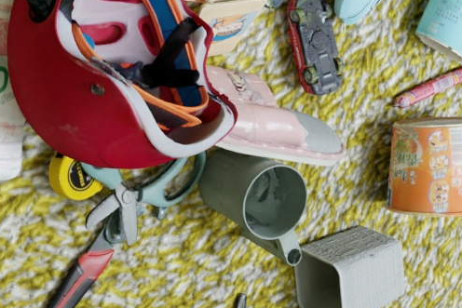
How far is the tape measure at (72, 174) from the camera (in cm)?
87.1
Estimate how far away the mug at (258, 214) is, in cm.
96.0
